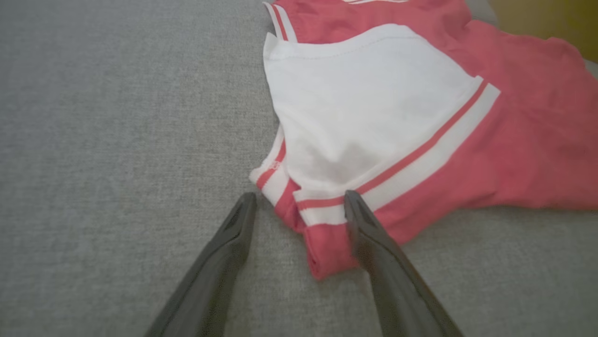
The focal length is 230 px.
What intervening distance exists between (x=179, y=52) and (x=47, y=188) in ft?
0.336

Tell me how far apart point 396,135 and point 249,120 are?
0.076m

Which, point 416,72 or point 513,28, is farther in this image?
point 513,28

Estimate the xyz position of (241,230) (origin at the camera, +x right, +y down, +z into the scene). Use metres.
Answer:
(-0.020, 0.019, 0.080)

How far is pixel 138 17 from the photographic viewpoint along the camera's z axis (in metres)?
0.156

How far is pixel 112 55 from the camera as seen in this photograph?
0.427ft

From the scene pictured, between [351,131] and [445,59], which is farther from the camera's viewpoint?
[445,59]

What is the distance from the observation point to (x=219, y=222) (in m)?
0.092

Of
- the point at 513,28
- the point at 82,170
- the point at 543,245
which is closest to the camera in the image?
the point at 82,170

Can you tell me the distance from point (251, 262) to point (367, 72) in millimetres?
123

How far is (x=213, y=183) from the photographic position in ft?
0.328

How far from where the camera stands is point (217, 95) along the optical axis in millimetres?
126

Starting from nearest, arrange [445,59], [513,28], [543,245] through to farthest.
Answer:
[543,245], [445,59], [513,28]

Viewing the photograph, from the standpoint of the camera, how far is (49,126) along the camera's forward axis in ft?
0.330

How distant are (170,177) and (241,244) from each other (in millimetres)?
47

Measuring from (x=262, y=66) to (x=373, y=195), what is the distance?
0.107 meters

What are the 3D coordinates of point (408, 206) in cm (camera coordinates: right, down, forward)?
(4.8, 1.3, 10.0)

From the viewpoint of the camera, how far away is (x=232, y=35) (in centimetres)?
15.9

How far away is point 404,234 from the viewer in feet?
0.328

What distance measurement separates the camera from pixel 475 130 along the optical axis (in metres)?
0.120

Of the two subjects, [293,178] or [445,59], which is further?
[445,59]

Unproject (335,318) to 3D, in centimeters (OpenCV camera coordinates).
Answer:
(1.4, 5.2, 8.4)

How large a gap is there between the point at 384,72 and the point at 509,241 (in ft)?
0.371
